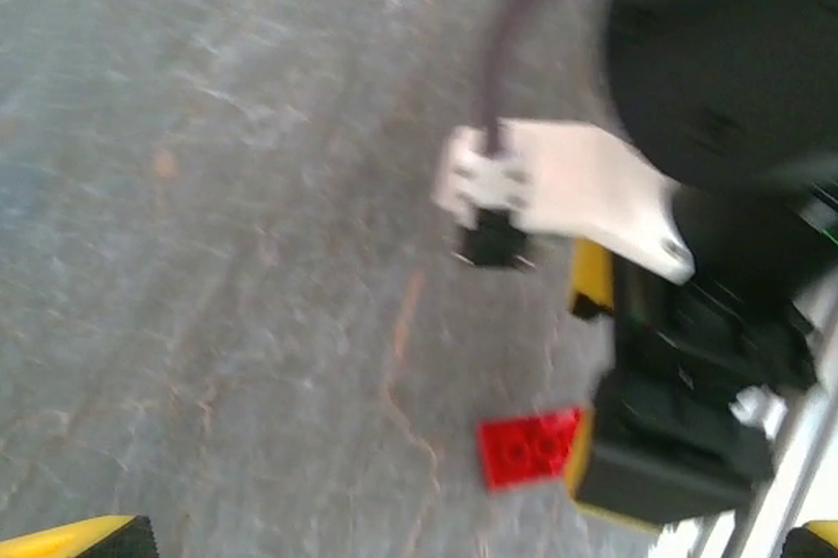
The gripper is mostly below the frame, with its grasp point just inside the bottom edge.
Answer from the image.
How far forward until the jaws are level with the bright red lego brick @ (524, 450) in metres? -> about 0.187m
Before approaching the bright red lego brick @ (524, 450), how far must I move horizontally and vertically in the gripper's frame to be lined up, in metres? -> 0.028m to the right, then 0.130m down
